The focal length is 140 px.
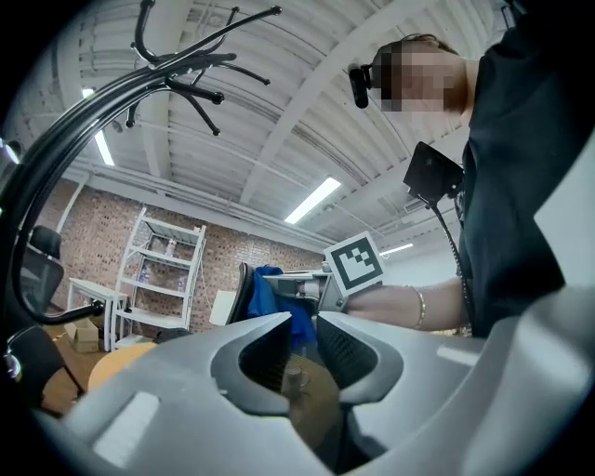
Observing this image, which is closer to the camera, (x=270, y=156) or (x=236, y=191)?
(x=270, y=156)

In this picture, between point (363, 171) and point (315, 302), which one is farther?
point (363, 171)

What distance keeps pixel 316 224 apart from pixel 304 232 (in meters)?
0.351

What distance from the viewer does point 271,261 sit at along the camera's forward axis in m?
3.046

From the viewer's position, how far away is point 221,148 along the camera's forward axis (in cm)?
137.2

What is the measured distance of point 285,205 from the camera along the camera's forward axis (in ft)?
9.478

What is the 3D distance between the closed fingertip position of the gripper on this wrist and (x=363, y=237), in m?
0.111

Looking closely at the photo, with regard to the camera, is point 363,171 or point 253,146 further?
point 363,171

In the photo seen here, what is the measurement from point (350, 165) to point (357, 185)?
19.20 inches

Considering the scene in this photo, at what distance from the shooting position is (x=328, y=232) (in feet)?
12.290

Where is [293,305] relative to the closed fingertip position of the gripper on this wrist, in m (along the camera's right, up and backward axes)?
(-0.022, -0.043, -0.095)

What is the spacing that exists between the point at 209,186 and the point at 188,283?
75.31 inches

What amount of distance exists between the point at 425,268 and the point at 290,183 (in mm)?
4423

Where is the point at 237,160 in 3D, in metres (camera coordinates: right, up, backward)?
(-1.025, 1.312, -1.926)

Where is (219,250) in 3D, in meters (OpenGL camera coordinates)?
(-1.580, -0.147, -2.471)

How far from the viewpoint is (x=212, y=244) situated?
2.419m

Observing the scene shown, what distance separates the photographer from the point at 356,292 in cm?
17.1

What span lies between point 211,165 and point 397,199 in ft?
11.754

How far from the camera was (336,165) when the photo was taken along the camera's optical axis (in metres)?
1.982

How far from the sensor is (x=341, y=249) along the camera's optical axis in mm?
173

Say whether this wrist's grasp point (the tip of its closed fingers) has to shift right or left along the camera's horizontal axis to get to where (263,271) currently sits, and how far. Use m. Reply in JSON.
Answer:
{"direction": "left", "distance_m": 0.073}

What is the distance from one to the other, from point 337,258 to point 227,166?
2.608 m

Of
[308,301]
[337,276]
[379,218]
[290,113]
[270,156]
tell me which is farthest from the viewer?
[379,218]

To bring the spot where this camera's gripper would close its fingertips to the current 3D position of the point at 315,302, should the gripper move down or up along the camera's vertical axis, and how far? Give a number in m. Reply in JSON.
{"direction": "down", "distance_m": 0.031}

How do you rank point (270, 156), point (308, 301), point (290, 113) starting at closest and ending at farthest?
point (308, 301)
point (290, 113)
point (270, 156)

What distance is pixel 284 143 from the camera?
1690 millimetres

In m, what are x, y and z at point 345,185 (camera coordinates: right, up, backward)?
(0.774, 1.035, -2.363)
